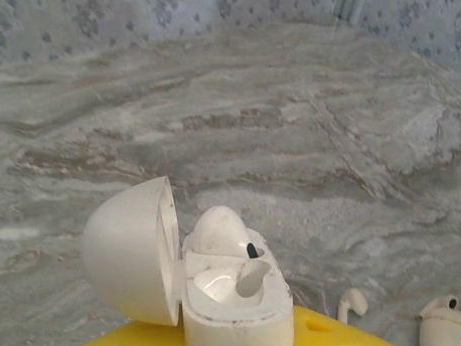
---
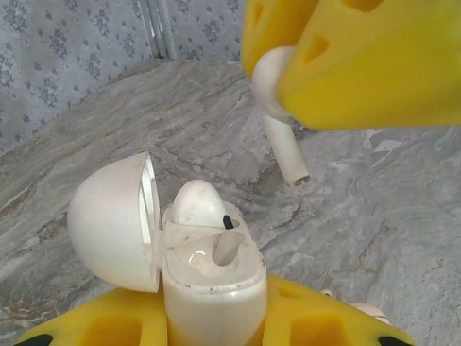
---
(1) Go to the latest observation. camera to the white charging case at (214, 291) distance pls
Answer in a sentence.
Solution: It's 2.5 inches away.
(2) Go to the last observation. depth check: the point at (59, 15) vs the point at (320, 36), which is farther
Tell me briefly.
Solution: the point at (59, 15)
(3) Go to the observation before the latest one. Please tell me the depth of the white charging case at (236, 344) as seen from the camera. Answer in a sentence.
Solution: It's 2.5 inches away.
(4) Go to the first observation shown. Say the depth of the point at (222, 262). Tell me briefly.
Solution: Approximately 3.3 inches.
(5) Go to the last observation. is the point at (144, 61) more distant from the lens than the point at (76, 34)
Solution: yes
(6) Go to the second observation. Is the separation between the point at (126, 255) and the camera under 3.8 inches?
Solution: yes
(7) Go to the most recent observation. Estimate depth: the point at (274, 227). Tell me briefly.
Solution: Somewhere near 13.9 inches.
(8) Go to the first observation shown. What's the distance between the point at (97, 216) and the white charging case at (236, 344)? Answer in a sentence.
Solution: They're about 1.3 inches apart.
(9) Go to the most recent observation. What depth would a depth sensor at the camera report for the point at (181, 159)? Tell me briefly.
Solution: 18.1 inches, roughly.
